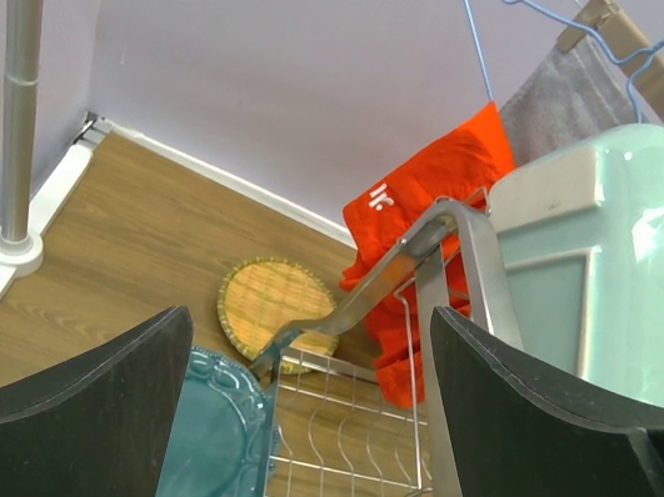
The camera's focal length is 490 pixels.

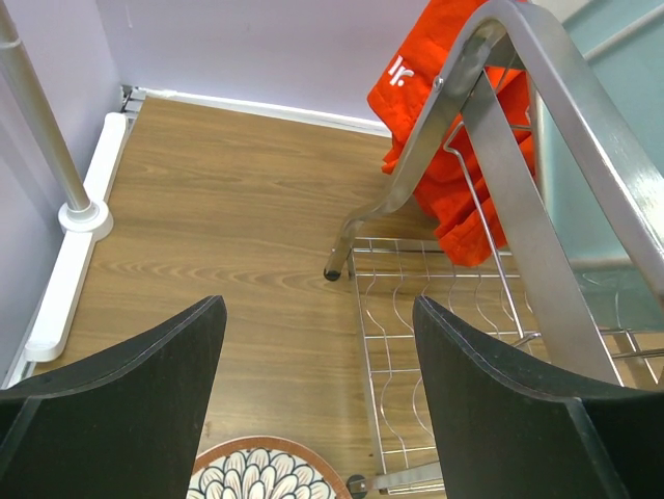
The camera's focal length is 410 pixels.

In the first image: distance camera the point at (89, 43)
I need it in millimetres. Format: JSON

{"value_mm": 673}

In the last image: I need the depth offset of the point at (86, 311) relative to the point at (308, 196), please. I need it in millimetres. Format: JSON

{"value_mm": -154}

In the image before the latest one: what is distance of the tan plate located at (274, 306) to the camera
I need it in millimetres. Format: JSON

{"value_mm": 680}

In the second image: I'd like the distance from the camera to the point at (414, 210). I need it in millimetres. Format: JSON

{"value_mm": 656}

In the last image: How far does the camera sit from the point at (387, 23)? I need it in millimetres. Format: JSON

{"value_mm": 603}

